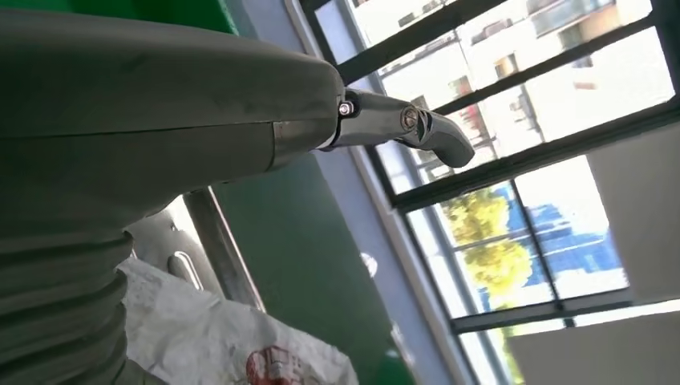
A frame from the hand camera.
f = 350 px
From where the picture was taken, pixel x=192, y=202 is about 32 cm away.
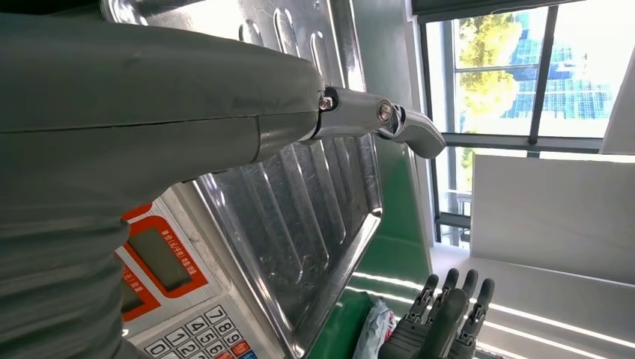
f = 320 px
From where the picture was taken, pixel x=371, y=205 is about 42 cm away.
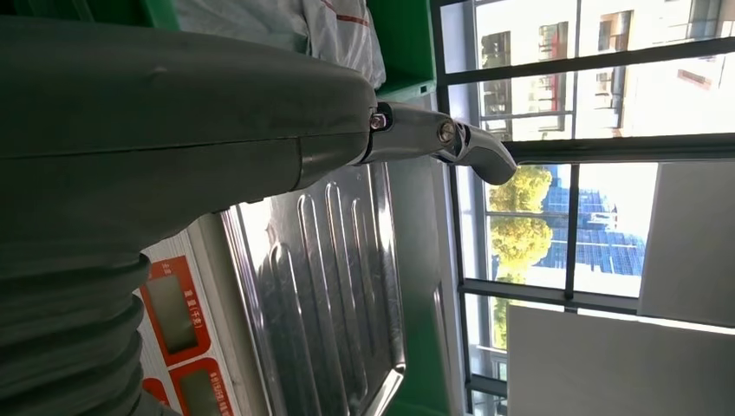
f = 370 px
From where the picture was taken, pixel x=679, y=347 is about 263 cm away.
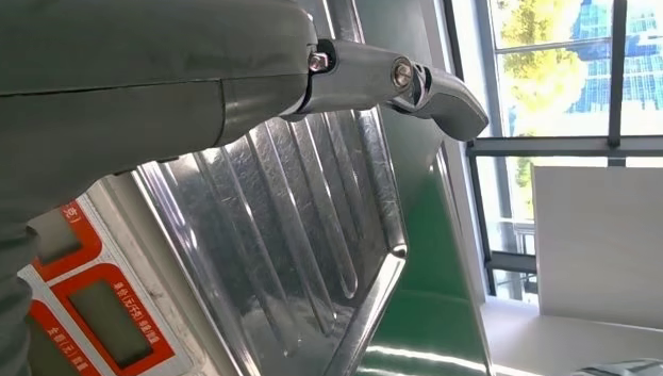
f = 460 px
From where the picture was taken, pixel x=235, y=151 is about 25 cm away.
